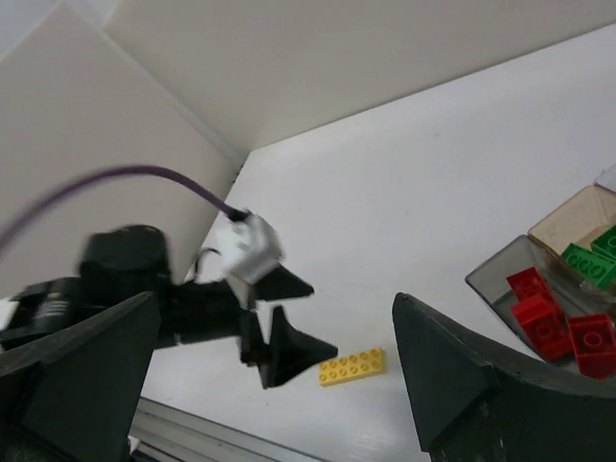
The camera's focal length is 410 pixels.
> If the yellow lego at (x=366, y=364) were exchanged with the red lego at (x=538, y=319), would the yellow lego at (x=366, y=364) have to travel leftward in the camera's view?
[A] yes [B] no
[B]
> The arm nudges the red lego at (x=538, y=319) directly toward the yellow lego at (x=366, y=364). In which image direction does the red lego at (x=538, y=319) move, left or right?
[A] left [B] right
[A]
